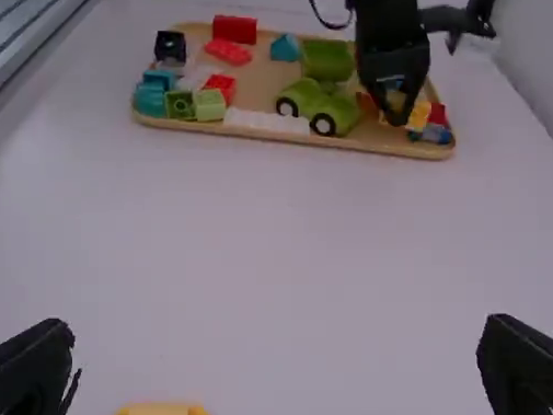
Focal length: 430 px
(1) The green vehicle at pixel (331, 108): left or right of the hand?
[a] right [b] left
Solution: a
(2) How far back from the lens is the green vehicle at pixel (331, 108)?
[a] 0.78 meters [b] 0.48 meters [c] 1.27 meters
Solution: b
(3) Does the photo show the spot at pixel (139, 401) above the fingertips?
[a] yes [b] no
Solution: b
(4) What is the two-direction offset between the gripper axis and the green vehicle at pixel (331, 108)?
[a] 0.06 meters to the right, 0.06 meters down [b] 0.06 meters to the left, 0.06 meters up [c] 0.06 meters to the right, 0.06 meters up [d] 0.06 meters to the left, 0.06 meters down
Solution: a
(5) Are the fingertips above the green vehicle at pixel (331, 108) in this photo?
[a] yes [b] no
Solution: b
